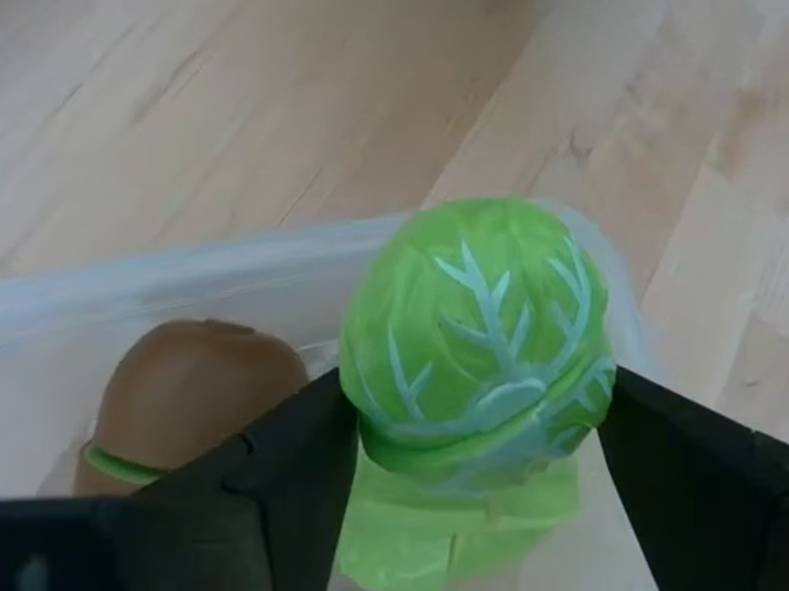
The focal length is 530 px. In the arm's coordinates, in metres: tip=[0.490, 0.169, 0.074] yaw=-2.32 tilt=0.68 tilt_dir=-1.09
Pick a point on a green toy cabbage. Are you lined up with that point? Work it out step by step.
Green toy cabbage: at (479, 335)
Where the gripper would land if it went straight down: (483, 393)
Gap right in the image ≈ -0.012 m
Gap up in the image ≈ 0.005 m
Image right, in the arm's axes = (cos(yaw), sin(yaw)) = (cos(-2.32), sin(-2.32)) = (-0.681, -0.732)
Image up, in the arm's axes = (-sin(yaw), cos(yaw)) = (0.732, -0.681)
Move = gap right × image right + gap up × image up = -0.012 × (-0.681, -0.732) + 0.005 × (0.732, -0.681) = (0.012, 0.005) m
New position = tip + move = (0.490, 0.169) + (0.012, 0.005) = (0.502, 0.174) m
Distance to move = √(0.012² + 0.005²) = 0.013 m
Lined up (within 0.02 m)? 0.013 < 0.02, so yes
